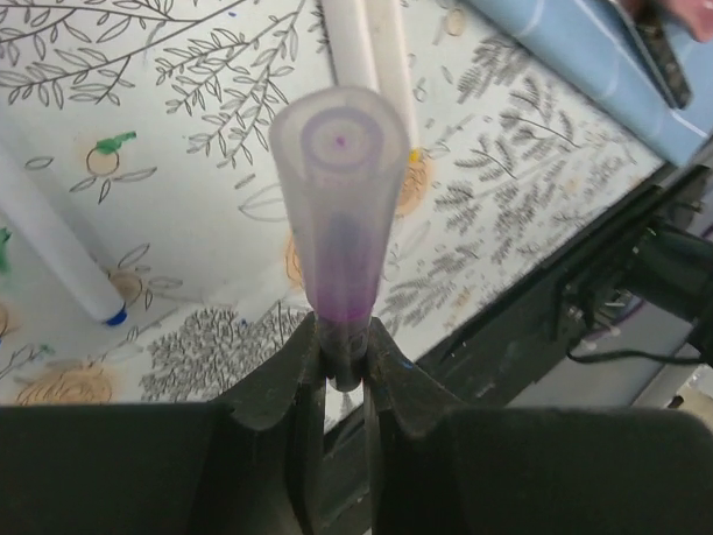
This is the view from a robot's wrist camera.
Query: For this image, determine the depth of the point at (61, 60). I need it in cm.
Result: approx. 10.7 centimeters
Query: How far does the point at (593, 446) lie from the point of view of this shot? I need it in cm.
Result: approx. 3.2 centimeters
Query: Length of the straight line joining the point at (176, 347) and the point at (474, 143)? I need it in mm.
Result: approx. 153 millimeters
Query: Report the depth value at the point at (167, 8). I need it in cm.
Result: approx. 11.5 centimeters
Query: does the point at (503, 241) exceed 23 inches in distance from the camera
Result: no
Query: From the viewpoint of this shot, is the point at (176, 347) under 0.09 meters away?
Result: no
